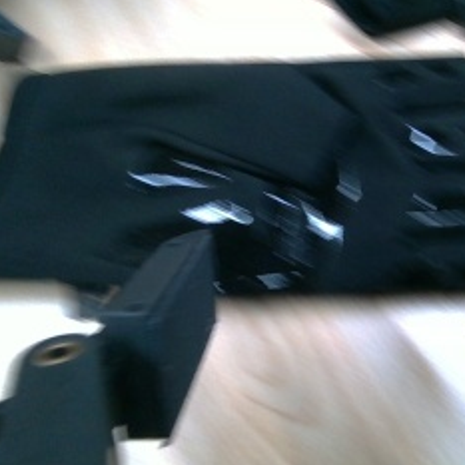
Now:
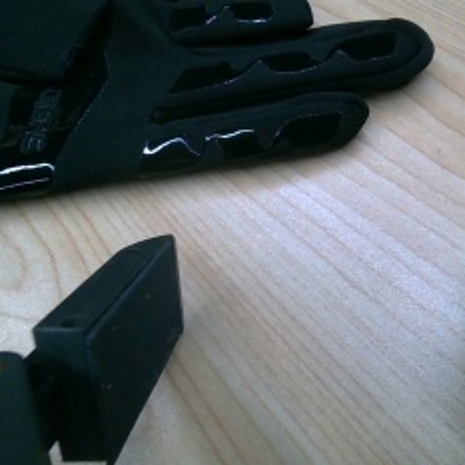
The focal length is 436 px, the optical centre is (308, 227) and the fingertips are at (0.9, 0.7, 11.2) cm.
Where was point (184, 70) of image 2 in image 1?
[423, 191]
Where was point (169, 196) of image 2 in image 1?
[398, 309]
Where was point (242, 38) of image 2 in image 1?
out of view
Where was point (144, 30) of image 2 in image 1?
[385, 147]
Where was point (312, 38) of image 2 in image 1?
out of view
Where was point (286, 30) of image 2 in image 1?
out of view
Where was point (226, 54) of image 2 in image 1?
[460, 180]
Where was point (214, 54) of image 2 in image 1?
[449, 178]
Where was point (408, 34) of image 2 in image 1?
out of view
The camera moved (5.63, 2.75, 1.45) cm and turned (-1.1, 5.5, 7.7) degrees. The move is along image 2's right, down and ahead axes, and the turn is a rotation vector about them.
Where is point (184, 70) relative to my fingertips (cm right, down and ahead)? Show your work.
Same point in image 1: (423, 191)
Lens distortion: small
Corrected for the turn = (423, 191) rotated by (1.1, -5.5, -7.7) degrees = (373, 171)
Shift in x = 373 − 184 = 189 px
Pixels from centre = 373 − 308 = 65 px
Depth = (focal length × move right − pixels from centre × move ahead) ÷ shift = (436 × 5.63 − 65 × 1.45) ÷ 189 = (2454.68 − 94.25) ÷ 189 = 2360.43 ÷ 189 = 12.5 cm
Right of the camera = (x − centre x) × depth ÷ focal length = (184 − 308) × 12.5 ÷ 436 = -3.6 cm
Down from the camera = (y − centre y) × depth ÷ focal length = (70 − 227) × 12.5 ÷ 436 = -4.5 cm
From the fingertips = (right, down, depth) − fingertips = (-3.6, -4.5, 12.5) − (0.9, 0.7, 11.2) = (-4.5, -5.2, 1.3) cm
Between the fingers? no
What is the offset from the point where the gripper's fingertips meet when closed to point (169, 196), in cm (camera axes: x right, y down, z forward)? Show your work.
Same point in image 1: (398, 309)
Lens distortion: small
Corrected for the turn = (398, 309) rotated by (1.1, -5.5, -7.7) degrees = (364, 289)
Shift in x = 364 − 169 = 195 px
Pixels from centre = 364 − 308 = 56 px
Depth = (focal length × move right − pixels from centre × move ahead) ÷ shift = (436 × 5.63 − 56 × 1.45) ÷ 195 = (2454.68 − 81.2) ÷ 195 = 2373.48 ÷ 195 = 12.2 cm
Right of the camera = (x − centre x) × depth ÷ focal length = (169 − 308) × 12.2 ÷ 436 = -3.9 cm
Down from the camera = (y − centre y) × depth ÷ focal length = (196 − 227) × 12.2 ÷ 436 = -0.9 cm
From the fingertips = (right, down, depth) − fingertips = (-3.9, -0.9, 12.2) − (0.9, 0.7, 11.2) = (-4.8, -1.6, 1.0) cm
Between the fingers? maybe
